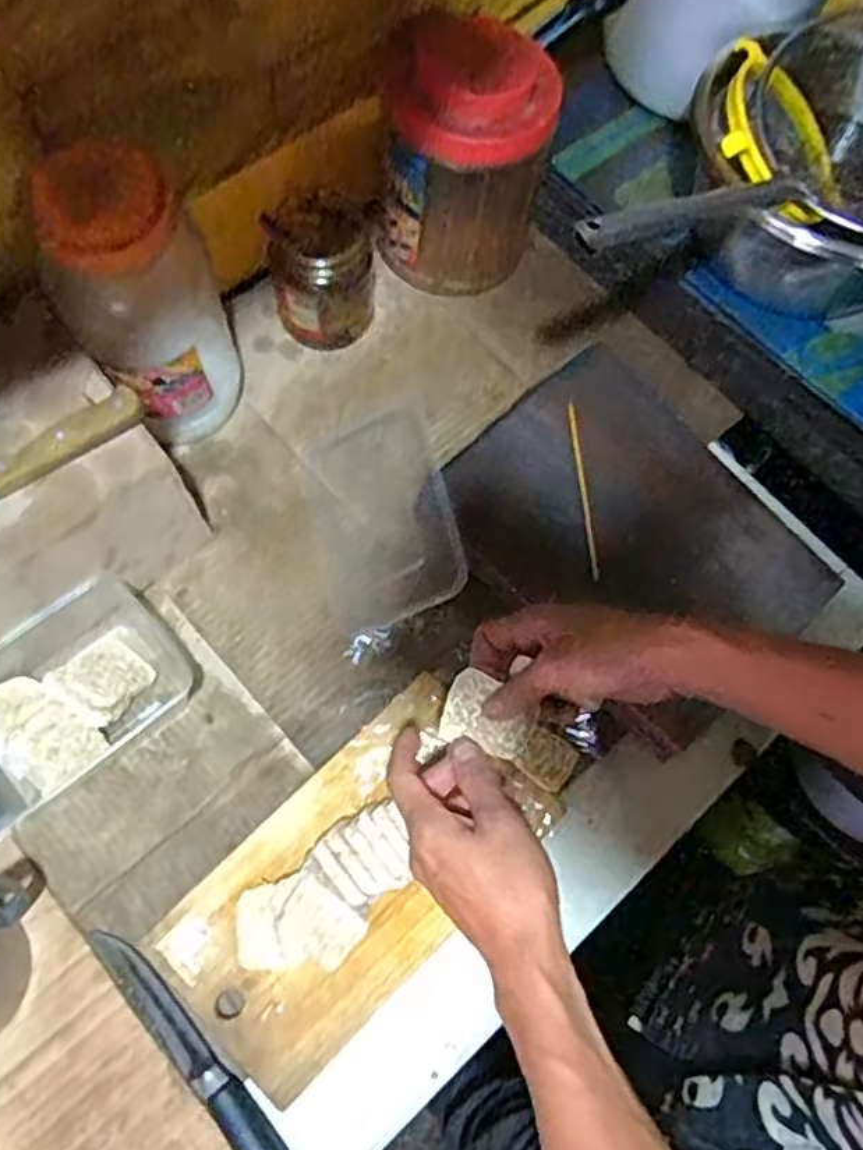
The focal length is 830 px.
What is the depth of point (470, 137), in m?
0.656
